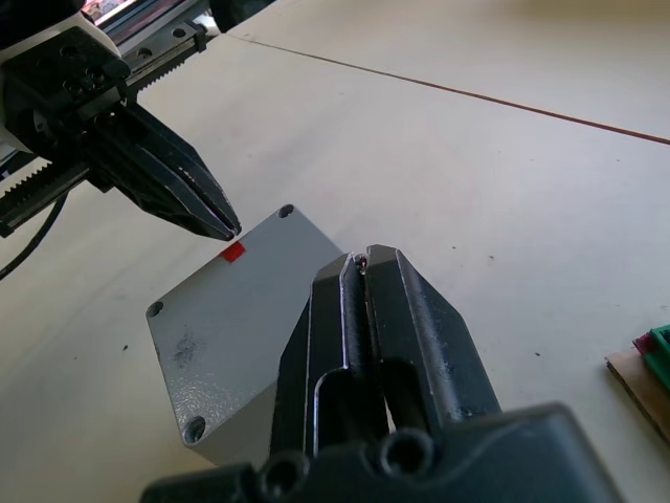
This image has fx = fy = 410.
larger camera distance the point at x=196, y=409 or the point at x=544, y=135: point at x=544, y=135
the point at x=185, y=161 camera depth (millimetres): 168
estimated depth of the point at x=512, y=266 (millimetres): 189
